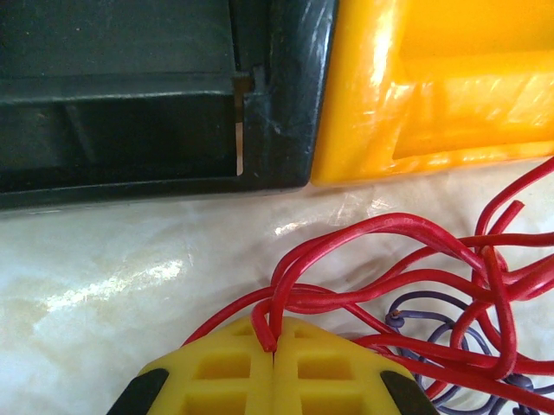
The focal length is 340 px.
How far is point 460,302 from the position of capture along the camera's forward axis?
10.7cm

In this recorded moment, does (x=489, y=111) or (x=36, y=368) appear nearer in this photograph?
(x=489, y=111)

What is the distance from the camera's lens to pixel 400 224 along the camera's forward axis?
0.277ft

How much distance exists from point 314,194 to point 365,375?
2.25 inches

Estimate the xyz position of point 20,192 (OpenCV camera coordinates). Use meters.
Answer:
(-0.048, -0.003, 0.064)

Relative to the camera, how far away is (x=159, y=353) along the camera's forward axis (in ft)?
0.32

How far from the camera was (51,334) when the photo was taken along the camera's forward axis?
0.307ft

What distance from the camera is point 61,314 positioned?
9.4cm

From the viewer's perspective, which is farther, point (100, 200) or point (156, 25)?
point (156, 25)

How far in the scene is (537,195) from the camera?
4.68 inches

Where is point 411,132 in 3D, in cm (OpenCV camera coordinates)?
(2.9, -1.6, 6.9)

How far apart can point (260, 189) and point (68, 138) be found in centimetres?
3.7

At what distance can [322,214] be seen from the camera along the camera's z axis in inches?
4.22

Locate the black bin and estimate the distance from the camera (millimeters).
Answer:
[129, 130], 62 millimeters

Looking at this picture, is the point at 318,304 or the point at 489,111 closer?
the point at 489,111

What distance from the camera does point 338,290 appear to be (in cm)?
10.6

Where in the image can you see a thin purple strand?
(430, 315)

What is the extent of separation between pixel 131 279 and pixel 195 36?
0.07 meters

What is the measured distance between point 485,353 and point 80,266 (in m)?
0.13
